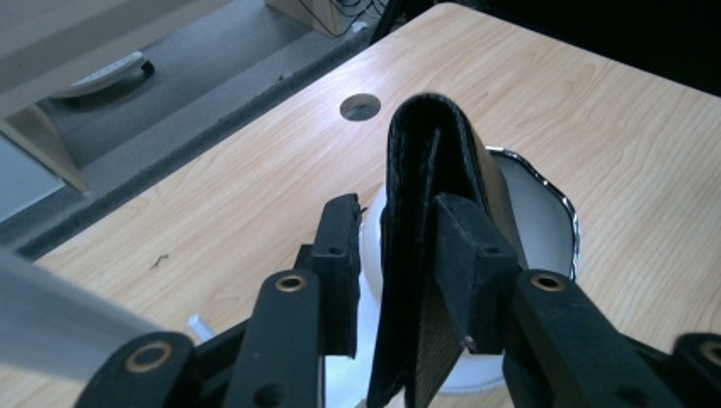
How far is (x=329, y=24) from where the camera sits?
1.539 m

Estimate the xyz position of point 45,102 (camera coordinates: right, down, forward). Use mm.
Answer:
(-1321, -425, 1531)

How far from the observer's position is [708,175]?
1.073 ft

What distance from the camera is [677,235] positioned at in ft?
0.980

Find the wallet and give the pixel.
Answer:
(434, 221)

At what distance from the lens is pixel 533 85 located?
42.3 centimetres

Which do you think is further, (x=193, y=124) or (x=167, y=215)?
(x=193, y=124)

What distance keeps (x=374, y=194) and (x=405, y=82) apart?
17.3 centimetres

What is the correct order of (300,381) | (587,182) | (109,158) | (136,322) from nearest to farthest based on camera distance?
(300,381), (136,322), (587,182), (109,158)

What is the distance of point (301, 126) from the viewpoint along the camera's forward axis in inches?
16.99

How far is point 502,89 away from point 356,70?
183 mm

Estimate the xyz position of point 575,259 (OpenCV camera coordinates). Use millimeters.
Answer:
(130, 33, 222)

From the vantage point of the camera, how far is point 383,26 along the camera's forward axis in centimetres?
123.5

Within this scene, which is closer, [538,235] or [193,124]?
[538,235]

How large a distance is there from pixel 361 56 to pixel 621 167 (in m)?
0.331

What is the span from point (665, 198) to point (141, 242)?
19.21 inches

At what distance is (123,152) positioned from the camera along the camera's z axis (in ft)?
4.225

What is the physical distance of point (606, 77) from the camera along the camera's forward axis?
41.6 centimetres
